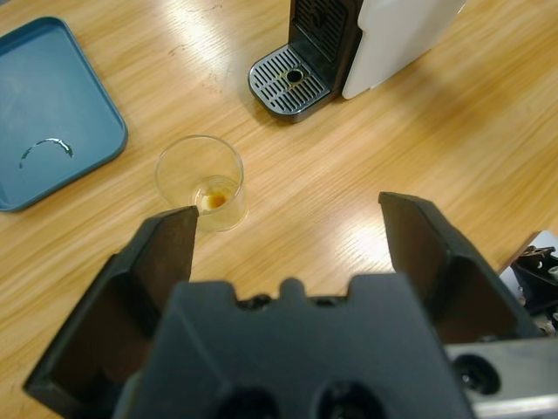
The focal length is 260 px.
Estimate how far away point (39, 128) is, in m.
0.295
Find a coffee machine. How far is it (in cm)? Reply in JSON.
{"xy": [347, 45], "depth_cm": 24.6}
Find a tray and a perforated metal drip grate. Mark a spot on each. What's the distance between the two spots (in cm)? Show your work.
Tray: at (63, 127), depth ≈ 29.8 cm
Perforated metal drip grate: at (283, 96), depth ≈ 30.3 cm
Gap in the image plane ≈ 26.0 cm
Depth gap = 30.3 - 29.8 = 0.5 cm
Straight-line distance = √(gap in the image plane² + depth gap²) = √(26.0² + 0.5²) = 26.0 cm
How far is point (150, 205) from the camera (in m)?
0.288
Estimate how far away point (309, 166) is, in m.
0.311
